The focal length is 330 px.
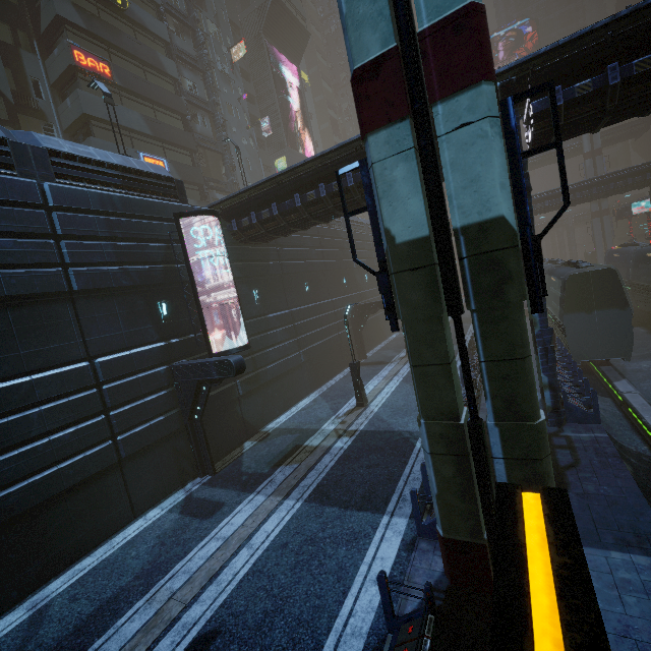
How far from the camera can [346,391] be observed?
21266 millimetres

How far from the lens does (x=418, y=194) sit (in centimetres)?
563

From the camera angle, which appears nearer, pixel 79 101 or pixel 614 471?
pixel 614 471

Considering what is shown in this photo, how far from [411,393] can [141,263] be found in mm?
14752

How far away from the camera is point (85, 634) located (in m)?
7.51

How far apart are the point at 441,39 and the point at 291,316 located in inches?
678

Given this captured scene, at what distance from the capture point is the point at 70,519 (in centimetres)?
1011

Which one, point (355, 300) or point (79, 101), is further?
point (355, 300)

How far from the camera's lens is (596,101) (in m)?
9.91

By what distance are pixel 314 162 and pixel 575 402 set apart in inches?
556

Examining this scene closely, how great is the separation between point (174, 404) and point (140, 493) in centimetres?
332

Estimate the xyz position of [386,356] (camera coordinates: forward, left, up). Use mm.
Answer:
(28547, -5308, -2721)

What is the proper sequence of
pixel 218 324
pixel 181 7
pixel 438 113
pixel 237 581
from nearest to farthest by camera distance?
pixel 438 113 → pixel 237 581 → pixel 218 324 → pixel 181 7

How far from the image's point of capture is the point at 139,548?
10.1 meters

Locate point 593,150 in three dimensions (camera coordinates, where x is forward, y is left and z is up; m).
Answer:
(49.28, -40.58, 26.57)

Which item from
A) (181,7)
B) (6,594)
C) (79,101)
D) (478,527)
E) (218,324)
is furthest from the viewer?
(181,7)

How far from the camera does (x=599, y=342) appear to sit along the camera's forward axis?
16.8m

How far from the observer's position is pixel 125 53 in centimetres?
2447

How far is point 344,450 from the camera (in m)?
13.5

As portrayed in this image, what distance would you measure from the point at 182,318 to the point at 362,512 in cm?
1065

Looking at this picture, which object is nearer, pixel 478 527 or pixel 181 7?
pixel 478 527

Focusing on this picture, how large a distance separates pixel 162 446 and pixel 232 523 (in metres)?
4.61

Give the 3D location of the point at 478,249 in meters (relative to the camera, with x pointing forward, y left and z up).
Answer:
(5.35, -2.52, 1.25)
